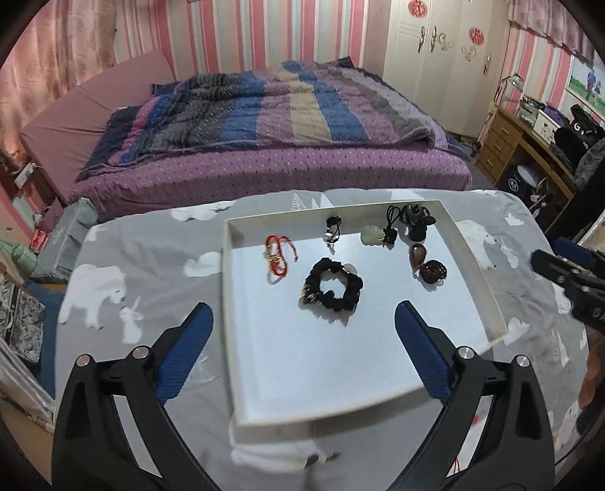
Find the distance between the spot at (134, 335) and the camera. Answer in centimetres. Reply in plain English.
The spot at (134, 335) appears at a camera distance of 21.6 cm.
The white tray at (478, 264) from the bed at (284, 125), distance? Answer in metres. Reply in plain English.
Straight-line distance, the white tray at (478, 264) to the bed at (284, 125): 0.945 m.
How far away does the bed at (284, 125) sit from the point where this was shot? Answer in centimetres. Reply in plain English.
The depth of the bed at (284, 125) is 95.3 cm.
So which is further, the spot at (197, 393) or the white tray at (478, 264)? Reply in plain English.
Of the spot at (197, 393) and the white tray at (478, 264), the one sitting further away is the white tray at (478, 264).
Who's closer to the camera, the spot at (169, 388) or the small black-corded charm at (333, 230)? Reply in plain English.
Depth-wise, of the spot at (169, 388) and the small black-corded charm at (333, 230), the nearer is the spot at (169, 388).
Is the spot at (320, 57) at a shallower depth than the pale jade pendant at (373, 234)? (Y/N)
N
